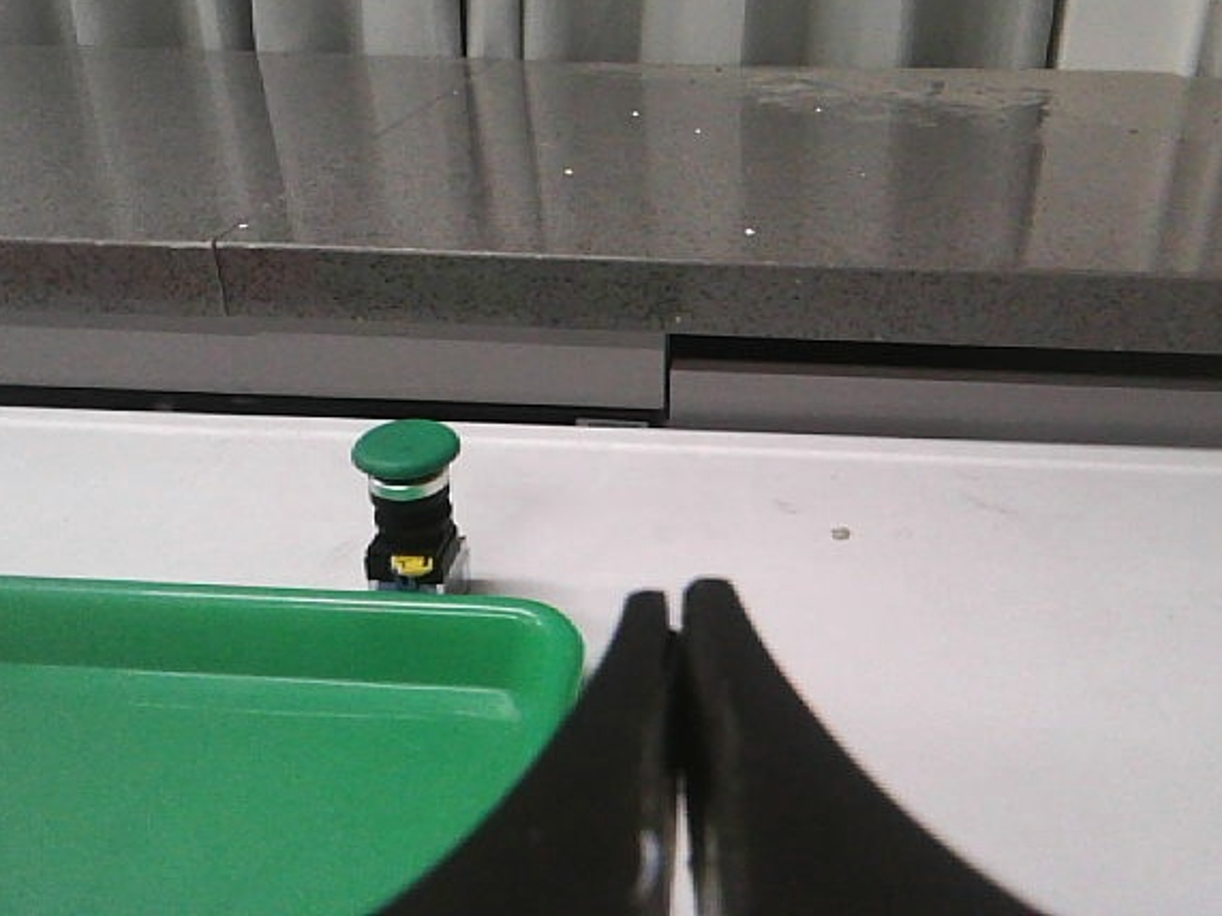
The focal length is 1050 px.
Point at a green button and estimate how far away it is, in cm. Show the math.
Position in the image: (403, 450)
Endpoints: (354, 450), (459, 450)
Size in pixels = 459 - 354 = 105 px
Physical size ~ 3.7 cm
Distance from the camera = focal length * physical size / size in pixels = 1050 * 3.7 / 105 = 37.0 cm
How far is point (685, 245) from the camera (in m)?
0.53
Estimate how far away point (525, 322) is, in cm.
52.9
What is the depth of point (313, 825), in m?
0.32
